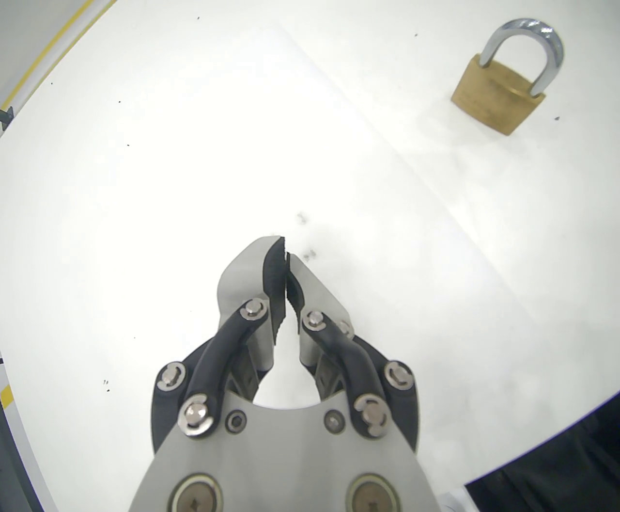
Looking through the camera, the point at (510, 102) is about 12 centimetres away.
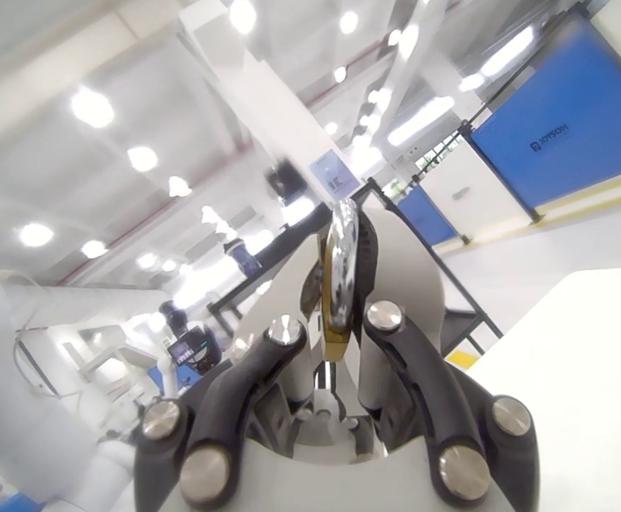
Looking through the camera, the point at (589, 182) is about 230 centimetres away.
